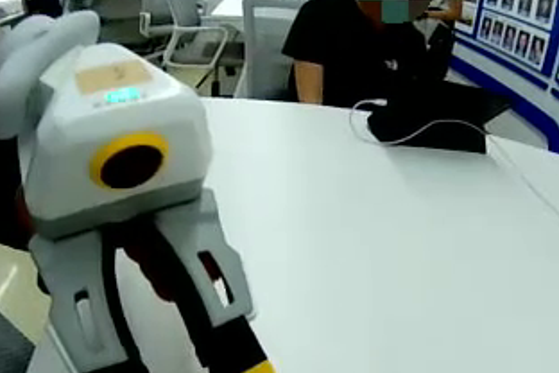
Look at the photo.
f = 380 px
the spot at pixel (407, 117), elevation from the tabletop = 4.3 cm
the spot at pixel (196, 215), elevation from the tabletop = 11.3 cm
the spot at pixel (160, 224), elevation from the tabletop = 11.3 cm
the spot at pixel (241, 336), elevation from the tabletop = 8.4 cm
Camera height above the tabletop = 21.8 cm
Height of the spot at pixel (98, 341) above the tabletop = 9.4 cm
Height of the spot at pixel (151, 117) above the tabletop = 17.2 cm
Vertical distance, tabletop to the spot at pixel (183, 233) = 11.0 cm
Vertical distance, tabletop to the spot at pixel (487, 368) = 0.0 cm
